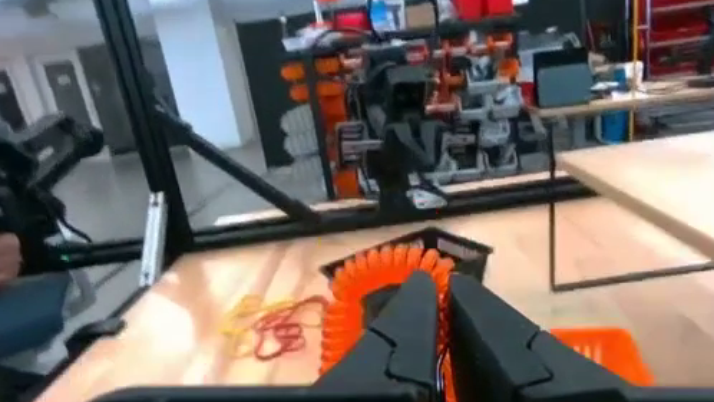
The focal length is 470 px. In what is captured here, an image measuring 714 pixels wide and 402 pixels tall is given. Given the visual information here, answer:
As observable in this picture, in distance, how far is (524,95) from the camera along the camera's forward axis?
7.523ft

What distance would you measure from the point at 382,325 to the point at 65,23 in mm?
4643

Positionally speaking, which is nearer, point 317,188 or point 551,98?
point 551,98

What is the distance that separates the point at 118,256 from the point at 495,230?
2.076ft

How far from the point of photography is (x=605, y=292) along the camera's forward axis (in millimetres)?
463

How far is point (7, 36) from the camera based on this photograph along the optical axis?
3.875 m

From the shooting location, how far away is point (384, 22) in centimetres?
230.1

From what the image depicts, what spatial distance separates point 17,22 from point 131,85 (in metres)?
4.064

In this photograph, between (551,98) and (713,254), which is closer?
(713,254)

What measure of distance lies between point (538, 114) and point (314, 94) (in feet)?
4.116

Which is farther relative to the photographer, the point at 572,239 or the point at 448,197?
the point at 448,197

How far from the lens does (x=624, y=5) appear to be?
358.0 centimetres

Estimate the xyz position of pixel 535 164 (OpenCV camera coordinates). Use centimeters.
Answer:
(100.9, -20.6, 254.2)

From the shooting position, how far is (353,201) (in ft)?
2.841

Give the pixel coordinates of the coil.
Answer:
(349, 292)

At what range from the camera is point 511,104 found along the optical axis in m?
2.244

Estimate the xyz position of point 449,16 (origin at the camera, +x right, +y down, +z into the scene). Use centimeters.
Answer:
(45.0, -89.0, 222.1)

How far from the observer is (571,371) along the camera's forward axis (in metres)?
0.058
